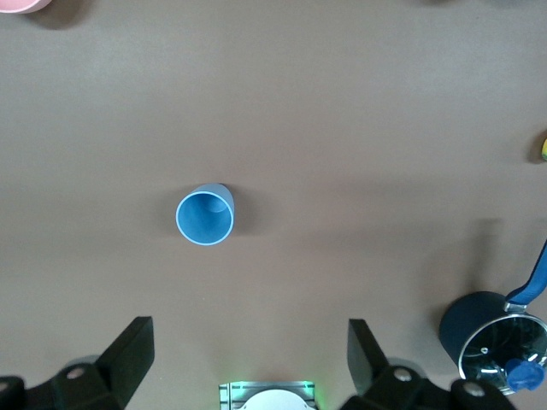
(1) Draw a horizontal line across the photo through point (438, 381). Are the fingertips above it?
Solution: yes
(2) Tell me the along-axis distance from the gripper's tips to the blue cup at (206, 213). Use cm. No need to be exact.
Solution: 38 cm
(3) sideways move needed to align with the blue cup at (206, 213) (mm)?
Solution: 99 mm to the left
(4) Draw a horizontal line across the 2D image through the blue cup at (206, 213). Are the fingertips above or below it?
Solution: below
